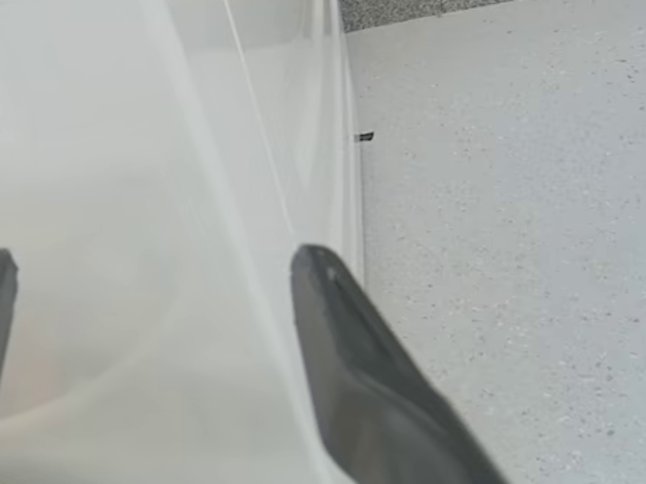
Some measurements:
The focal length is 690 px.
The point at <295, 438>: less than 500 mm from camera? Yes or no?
Yes.
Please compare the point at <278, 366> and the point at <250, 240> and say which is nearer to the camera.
The point at <250, 240>.
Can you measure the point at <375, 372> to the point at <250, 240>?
141 mm.
